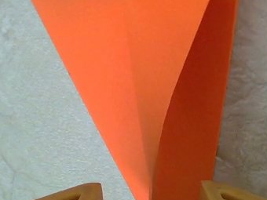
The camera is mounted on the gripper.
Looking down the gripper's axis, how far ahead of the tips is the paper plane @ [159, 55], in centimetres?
Close to 3.0 centimetres.
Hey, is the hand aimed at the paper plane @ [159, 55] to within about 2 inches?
Yes.
